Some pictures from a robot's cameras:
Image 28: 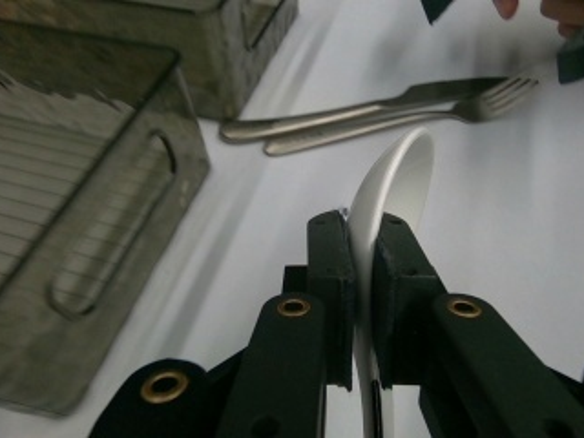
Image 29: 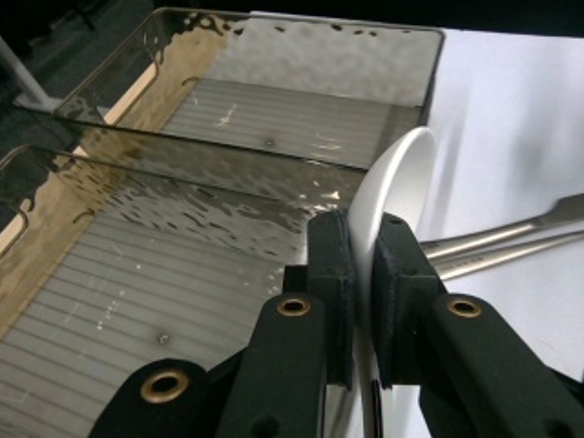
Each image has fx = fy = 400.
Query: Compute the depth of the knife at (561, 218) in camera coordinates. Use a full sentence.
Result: The distance between the lens and the knife at (561, 218) is 10.5 in.
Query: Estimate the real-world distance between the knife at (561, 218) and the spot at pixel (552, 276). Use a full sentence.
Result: The real-world distance between the knife at (561, 218) and the spot at pixel (552, 276) is approximately 1.9 in.
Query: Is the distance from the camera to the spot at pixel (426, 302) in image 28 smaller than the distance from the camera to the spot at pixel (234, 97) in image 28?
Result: yep
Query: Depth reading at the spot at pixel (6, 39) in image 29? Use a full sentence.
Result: From where the picture was taken, the spot at pixel (6, 39) in image 29 is about 71.2 in away.
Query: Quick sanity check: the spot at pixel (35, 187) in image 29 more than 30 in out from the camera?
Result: nope
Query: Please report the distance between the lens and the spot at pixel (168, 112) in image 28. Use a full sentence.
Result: The scene depth at the spot at pixel (168, 112) in image 28 is 7.3 in.
